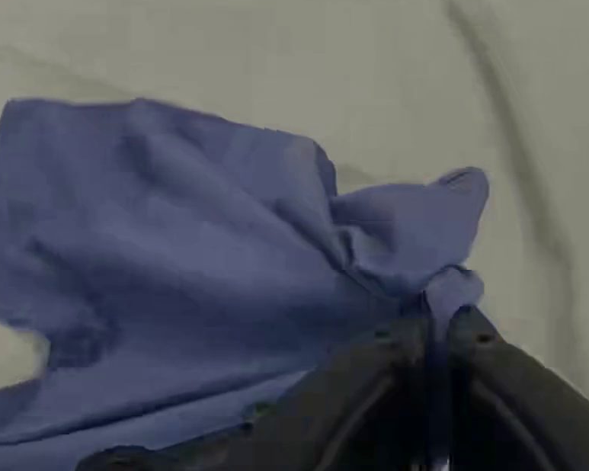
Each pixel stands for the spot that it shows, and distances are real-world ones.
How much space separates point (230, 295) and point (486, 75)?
0.828 feet

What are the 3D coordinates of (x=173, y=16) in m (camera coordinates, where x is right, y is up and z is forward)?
(-0.121, 0.184, 0.354)

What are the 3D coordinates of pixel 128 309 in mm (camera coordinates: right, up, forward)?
(-90, -42, 229)

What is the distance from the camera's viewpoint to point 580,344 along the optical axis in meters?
0.224

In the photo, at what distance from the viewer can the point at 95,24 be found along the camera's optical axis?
0.363m

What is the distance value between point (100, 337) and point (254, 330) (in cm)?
9.2

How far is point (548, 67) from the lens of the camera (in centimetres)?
29.6

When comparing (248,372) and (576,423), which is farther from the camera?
(248,372)

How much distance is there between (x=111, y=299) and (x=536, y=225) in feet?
0.852

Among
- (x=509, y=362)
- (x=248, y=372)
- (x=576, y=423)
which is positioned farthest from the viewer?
(x=248, y=372)

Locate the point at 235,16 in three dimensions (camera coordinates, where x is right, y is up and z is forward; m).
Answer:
(-0.061, 0.182, 0.346)

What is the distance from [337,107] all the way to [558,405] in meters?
0.268

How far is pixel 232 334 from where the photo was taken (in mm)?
219

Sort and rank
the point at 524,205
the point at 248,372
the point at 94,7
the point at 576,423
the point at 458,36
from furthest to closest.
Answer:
the point at 94,7
the point at 458,36
the point at 524,205
the point at 248,372
the point at 576,423

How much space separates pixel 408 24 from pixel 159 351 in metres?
0.306

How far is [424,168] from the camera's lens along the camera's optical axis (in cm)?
27.8

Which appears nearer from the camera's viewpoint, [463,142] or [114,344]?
[114,344]

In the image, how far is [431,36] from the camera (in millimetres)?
318

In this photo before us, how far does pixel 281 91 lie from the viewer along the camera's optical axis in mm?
312

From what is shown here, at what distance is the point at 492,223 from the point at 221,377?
186mm

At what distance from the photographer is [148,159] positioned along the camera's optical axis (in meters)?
0.237

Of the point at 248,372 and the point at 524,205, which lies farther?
the point at 524,205

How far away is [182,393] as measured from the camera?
217 mm
